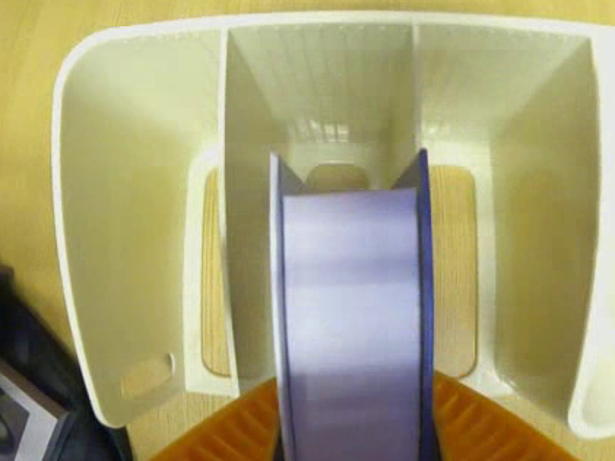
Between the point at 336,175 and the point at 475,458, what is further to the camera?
the point at 336,175

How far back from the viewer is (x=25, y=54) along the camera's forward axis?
39.2 centimetres

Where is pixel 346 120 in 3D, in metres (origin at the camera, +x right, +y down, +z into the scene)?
(0.025, -0.080, 0.290)

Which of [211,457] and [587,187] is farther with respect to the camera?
[587,187]

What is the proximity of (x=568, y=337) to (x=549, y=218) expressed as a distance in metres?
0.075

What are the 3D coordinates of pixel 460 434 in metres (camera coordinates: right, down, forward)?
(0.038, 0.061, 0.106)

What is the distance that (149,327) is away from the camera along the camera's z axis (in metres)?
0.305

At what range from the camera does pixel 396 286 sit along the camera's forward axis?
116 mm

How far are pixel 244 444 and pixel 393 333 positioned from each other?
51mm

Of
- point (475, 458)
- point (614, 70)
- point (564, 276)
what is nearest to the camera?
point (475, 458)

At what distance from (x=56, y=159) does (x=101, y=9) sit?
0.948 feet

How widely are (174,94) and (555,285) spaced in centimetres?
24.0

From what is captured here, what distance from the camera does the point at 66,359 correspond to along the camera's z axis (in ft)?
1.170

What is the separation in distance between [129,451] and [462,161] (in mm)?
386

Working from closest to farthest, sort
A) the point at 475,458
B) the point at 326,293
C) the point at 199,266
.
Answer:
1. the point at 475,458
2. the point at 326,293
3. the point at 199,266

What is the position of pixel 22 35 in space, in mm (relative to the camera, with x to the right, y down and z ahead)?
(-315, -227, 396)

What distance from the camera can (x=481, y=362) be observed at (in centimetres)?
31.5

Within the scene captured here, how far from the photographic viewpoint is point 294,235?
11.9 centimetres

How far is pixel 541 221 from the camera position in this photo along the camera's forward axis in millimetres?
240

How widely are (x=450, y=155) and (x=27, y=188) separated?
0.369 metres

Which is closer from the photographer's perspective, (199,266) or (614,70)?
(614,70)

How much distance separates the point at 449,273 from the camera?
0.326 metres

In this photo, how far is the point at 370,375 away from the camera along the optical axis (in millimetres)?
112
